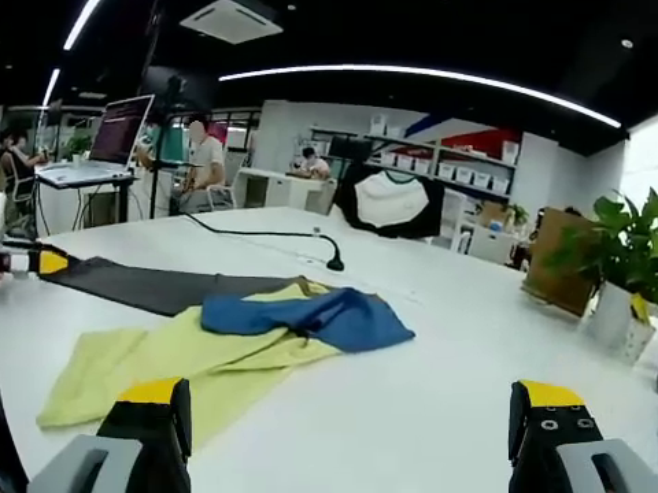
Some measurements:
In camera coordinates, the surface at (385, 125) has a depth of 5.1 m.
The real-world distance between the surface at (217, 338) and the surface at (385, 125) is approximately 5.5 m.
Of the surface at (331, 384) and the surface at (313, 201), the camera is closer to the surface at (331, 384).
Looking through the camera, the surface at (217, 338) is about 0.3 m away.
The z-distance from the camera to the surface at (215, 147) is 2.3 m.
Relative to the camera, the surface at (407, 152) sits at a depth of 5.0 m.
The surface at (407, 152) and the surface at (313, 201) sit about 2.2 m from each other.
